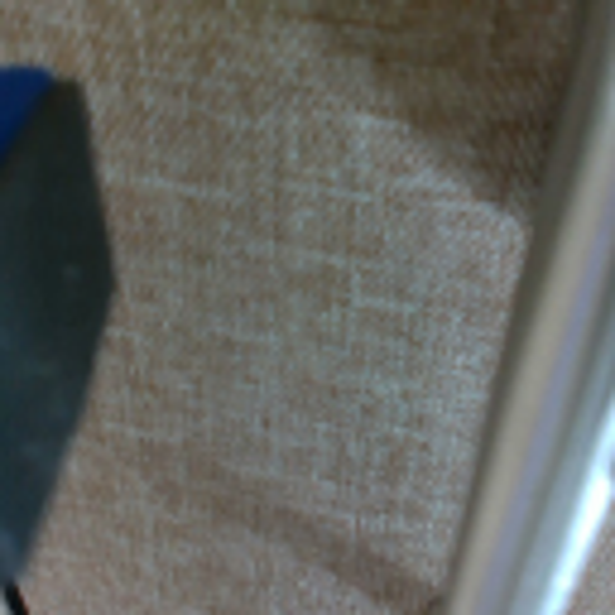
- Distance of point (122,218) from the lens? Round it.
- 9 centimetres
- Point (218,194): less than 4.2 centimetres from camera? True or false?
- false
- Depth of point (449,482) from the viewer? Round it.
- 10 centimetres
